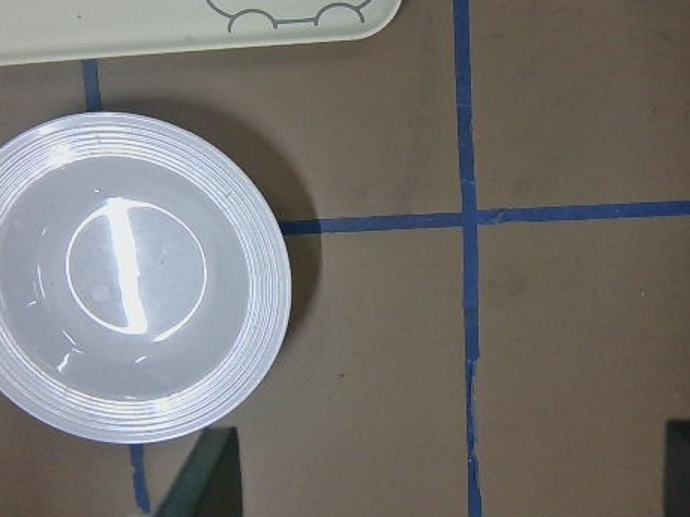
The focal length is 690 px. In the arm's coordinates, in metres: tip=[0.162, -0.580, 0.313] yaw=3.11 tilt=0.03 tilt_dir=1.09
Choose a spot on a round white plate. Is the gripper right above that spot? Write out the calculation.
Round white plate: pixel (117, 265)
Spot straight below the gripper: (421, 216)
Offset right in the image: about -0.208 m
Offset up in the image: about -0.031 m
Image right, in the arm's axes = (cos(yaw), sin(yaw)) = (cos(3.11), sin(3.11)) = (-1.000, 0.032)
Image up, in the arm's axes = (-sin(yaw), cos(yaw)) = (-0.032, -1.000)
Move = offset right * image right + offset up * image up = -0.208 * (-1.000, 0.032) + (-0.031) * (-0.032, -1.000) = (0.209, 0.024) m
Goal = tip + move = (0.162, -0.580) + (0.209, 0.024) = (0.371, -0.556) m
Distance to move = sqrt(0.209^2 + 0.024^2) = 0.210 m
Lined up (within 0.02 m)? 0.210 >= 0.02, so no
